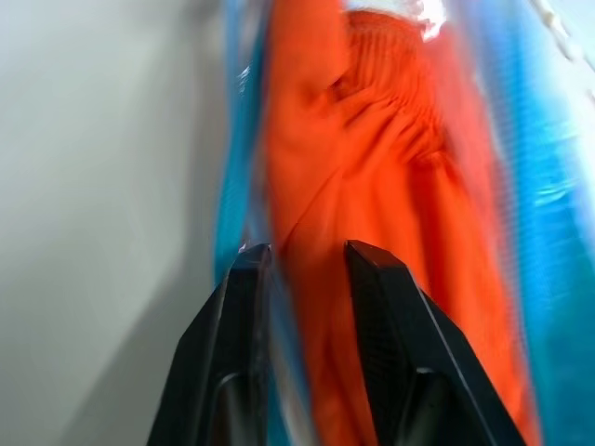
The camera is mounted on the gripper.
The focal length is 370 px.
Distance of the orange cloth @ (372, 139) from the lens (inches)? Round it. ~5 in
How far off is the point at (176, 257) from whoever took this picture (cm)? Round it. ~10 cm
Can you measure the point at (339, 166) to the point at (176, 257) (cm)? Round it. ~5 cm
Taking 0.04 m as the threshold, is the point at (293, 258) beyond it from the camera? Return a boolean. true
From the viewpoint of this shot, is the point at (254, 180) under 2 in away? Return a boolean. false
